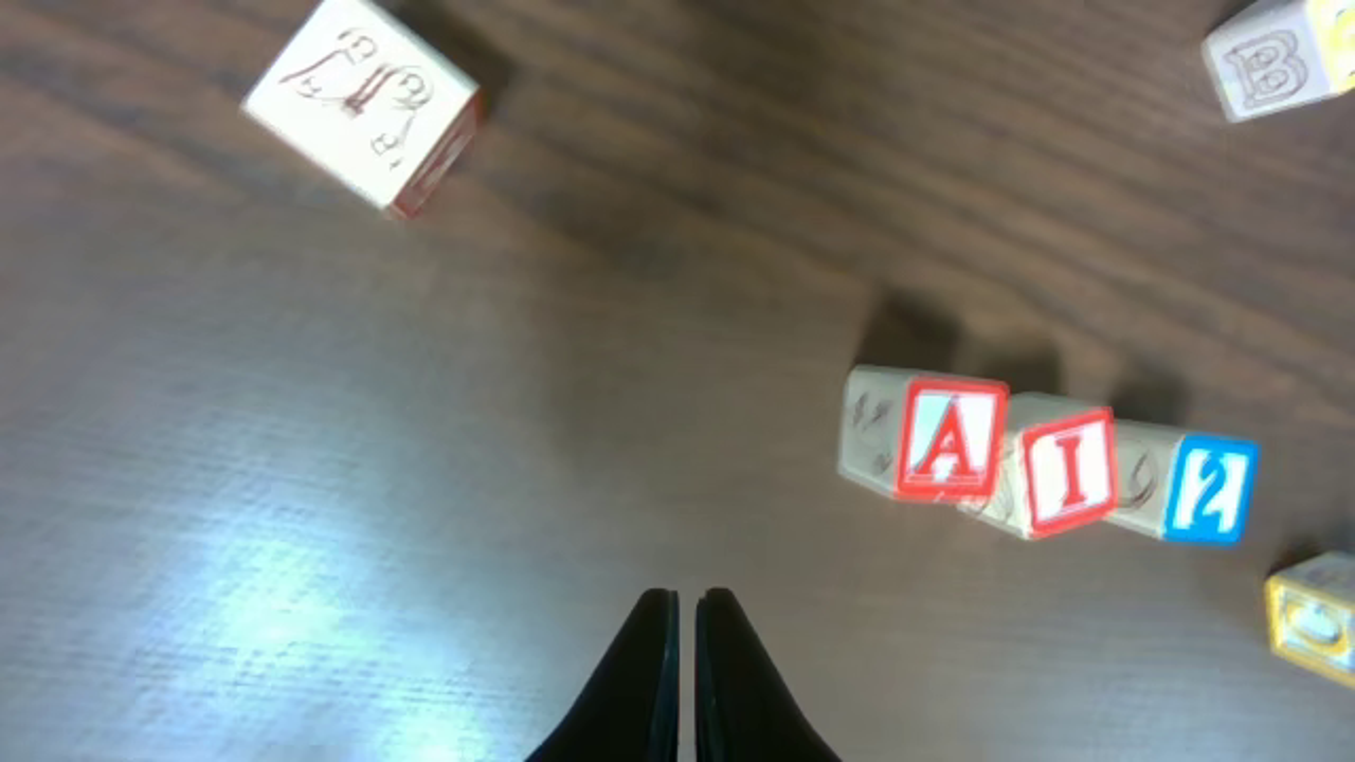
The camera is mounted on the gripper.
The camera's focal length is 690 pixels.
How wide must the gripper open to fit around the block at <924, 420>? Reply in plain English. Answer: The width of the block at <924, 420> is 4.0 centimeters.
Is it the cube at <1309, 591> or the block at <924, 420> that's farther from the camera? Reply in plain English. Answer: Comparing the block at <924, 420> and the cube at <1309, 591>, the more distant object is the cube.
